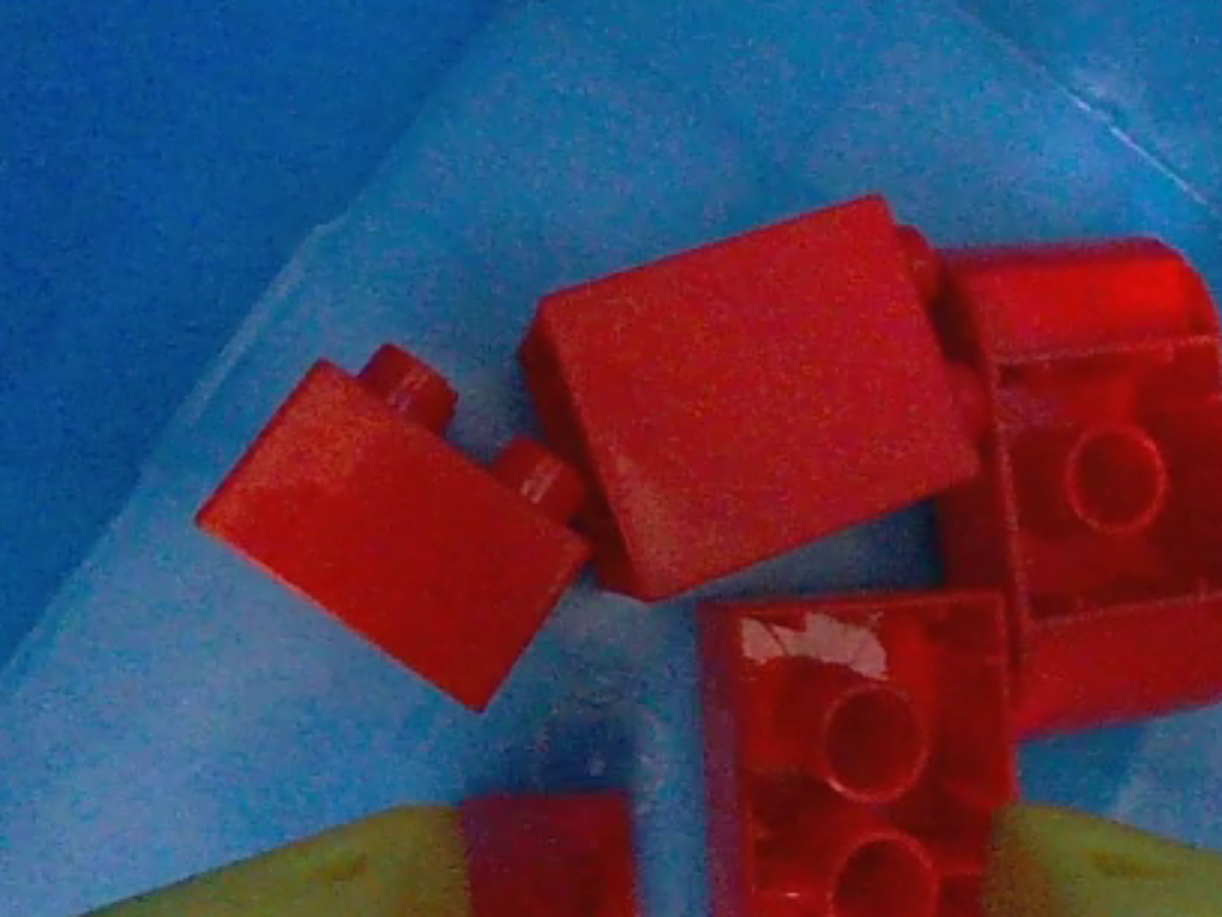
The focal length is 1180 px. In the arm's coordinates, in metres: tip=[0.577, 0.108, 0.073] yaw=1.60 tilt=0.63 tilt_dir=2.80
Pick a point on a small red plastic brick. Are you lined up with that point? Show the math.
Small red plastic brick: pixel (435, 552)
Spot straight below the gripper: (615, 763)
Offset right in the image ≈ -0.022 m
Offset up in the image ≈ 0.026 m
Image right, in the arm's axes = (cos(yaw), sin(yaw)) = (cos(1.60), sin(1.60)) = (-0.029, 1.000)
Image up, in the arm's axes = (-sin(yaw), cos(yaw)) = (-1.000, -0.029)
Move = offset right · image right + offset up · image up = -0.022 · (-0.029, 1.000) + 0.026 · (-1.000, -0.029) = (-0.025, -0.023) m
Target = tip + move = (0.577, 0.108) + (-0.025, -0.023) = (0.552, 0.085) m
Length of the move = √((-0.025)² + (-0.023)²) = 0.034 m
Lined up (within 0.02 m)? 0.034 ≥ 0.02, so no
